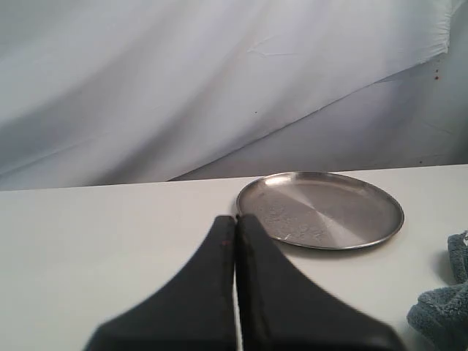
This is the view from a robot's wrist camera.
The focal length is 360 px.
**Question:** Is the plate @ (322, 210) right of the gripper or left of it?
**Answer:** right

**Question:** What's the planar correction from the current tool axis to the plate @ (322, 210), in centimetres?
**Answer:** right: 10.8 cm, then down: 14.3 cm

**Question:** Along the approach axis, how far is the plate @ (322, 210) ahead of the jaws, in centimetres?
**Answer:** ~29.2 cm

